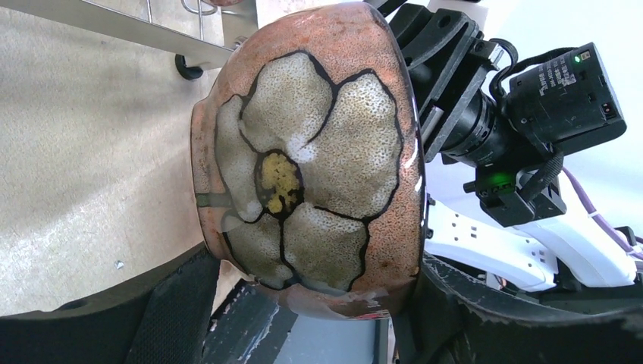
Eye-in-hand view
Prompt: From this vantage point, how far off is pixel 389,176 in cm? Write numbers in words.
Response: eight centimetres

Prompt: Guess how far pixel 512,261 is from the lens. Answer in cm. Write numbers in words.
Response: forty-two centimetres

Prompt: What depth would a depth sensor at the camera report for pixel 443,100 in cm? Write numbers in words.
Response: twenty-one centimetres

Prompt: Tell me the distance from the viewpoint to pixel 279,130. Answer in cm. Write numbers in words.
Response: nine centimetres

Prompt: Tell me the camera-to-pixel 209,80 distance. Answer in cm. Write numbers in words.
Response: twenty-eight centimetres

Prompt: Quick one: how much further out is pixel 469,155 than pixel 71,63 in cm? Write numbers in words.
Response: eight centimetres

